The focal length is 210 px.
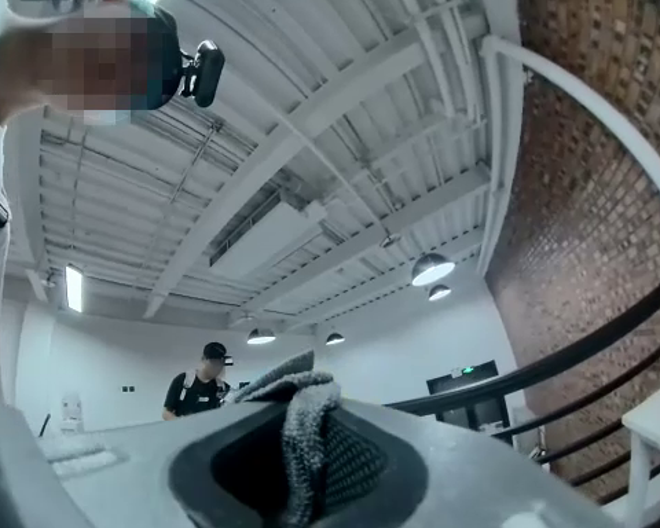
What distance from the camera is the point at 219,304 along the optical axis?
157.98 inches

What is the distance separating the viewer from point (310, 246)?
3157 millimetres

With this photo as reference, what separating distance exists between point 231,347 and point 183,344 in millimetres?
1113

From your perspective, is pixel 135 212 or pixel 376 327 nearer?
pixel 135 212

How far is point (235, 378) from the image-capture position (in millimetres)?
3831

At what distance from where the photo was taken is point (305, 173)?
2040mm

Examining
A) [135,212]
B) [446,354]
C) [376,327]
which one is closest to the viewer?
[135,212]

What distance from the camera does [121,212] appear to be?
5.140ft

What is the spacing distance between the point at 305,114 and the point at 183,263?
2.06 m

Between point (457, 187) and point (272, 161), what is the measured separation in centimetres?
233.0

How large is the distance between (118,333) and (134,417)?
4.914 ft

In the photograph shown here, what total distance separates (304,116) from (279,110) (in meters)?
0.26

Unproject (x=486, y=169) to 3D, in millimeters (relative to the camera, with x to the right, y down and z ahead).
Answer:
(2036, -1260, 2339)

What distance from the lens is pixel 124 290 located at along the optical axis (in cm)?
253.0

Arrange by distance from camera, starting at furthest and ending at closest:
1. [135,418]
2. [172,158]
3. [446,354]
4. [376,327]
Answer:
[376,327], [446,354], [135,418], [172,158]

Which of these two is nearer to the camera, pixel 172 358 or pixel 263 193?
pixel 263 193

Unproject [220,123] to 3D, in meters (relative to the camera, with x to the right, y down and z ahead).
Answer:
(-0.821, -1.141, 1.369)

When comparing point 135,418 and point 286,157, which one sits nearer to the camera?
point 286,157

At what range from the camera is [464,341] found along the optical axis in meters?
4.80

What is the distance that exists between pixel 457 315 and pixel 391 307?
1826mm

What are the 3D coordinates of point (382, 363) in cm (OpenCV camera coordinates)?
(158.0, 283.1, 552.9)

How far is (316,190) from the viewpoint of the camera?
2.27 metres

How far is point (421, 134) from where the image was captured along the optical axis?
5.440 ft
